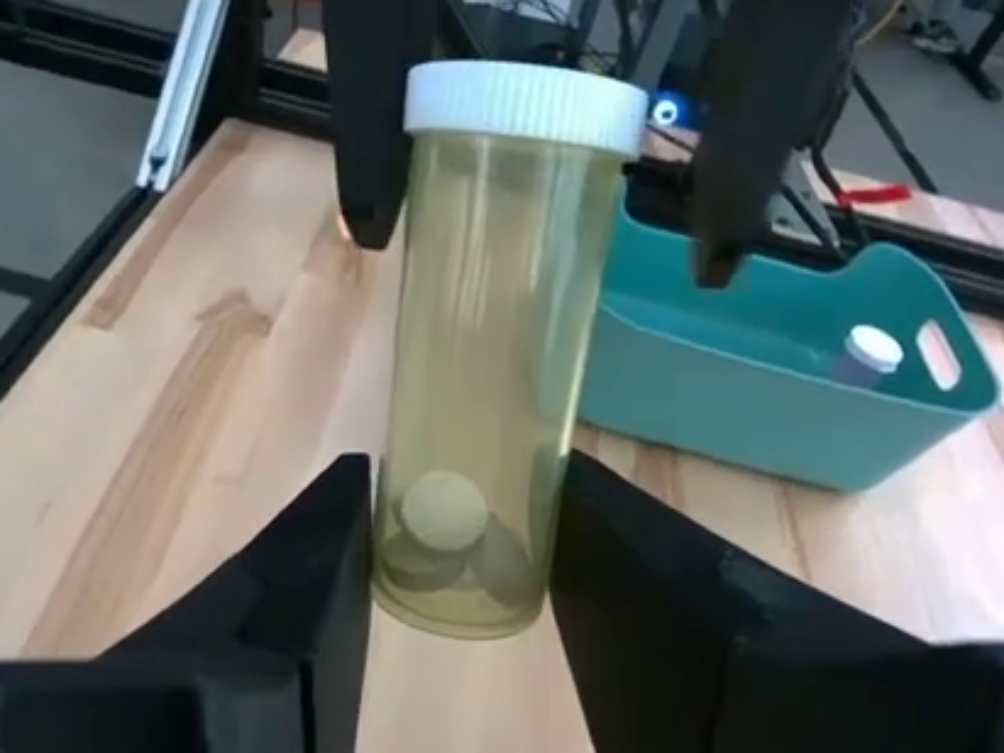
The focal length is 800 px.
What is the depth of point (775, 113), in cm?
8.1
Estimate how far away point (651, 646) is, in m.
0.071
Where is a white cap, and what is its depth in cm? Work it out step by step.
Pixel: (516, 101)
Endpoints: (409, 91), (645, 118)
Size in the image = √((645 − 409)² + (118 − 91)²) = 238 px
Real size ≈ 2.5 cm
Depth = focal length × real size ÷ size in the image = 800 × 2.5 ÷ 238 = 8.4 cm
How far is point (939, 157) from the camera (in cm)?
294.1
